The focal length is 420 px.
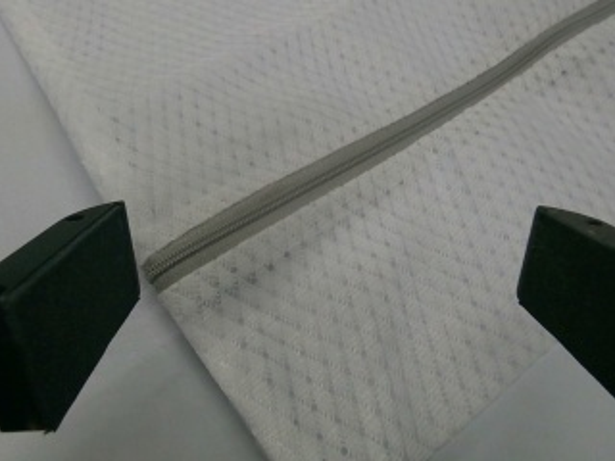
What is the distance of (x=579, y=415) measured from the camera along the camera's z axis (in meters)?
0.12

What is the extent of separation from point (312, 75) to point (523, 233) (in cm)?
10.4

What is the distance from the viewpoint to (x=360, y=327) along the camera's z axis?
0.13m

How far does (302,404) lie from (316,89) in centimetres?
12.2

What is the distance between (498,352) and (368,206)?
0.207ft

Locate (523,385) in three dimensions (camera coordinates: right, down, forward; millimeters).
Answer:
(65, 47, 126)

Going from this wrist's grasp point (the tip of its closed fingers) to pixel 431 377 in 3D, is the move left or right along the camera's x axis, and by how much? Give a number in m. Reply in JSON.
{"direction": "right", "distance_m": 0.029}

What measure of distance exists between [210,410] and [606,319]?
0.323 ft

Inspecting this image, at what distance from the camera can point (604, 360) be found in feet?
0.25

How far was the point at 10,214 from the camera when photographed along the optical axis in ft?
0.47

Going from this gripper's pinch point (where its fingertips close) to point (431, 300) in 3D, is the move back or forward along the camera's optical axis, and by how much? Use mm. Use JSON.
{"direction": "forward", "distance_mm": 24}

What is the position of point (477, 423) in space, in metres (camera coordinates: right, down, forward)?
(0.049, 0.056, 0.121)

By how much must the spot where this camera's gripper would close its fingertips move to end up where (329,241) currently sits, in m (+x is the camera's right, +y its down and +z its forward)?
(0.000, 0.002, 0.031)

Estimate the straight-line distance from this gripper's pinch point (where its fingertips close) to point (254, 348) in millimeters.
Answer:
43

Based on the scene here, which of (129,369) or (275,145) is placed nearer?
(129,369)

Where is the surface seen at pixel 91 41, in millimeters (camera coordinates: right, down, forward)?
(-96, -84, 183)

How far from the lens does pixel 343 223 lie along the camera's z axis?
0.15 meters

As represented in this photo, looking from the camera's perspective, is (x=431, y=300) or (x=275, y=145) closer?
(x=431, y=300)

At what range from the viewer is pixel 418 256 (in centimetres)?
14.2

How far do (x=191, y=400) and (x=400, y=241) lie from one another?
0.275 ft

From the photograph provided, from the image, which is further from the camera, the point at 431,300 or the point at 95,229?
the point at 431,300

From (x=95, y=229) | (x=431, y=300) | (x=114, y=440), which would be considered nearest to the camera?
(x=95, y=229)

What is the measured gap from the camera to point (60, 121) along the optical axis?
0.16 meters

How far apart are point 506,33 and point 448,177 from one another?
9.1 cm

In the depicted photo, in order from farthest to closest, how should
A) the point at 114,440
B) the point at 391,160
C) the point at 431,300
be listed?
the point at 391,160 > the point at 431,300 > the point at 114,440

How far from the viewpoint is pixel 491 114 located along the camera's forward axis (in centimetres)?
17.2

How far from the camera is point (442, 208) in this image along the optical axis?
15.1 cm
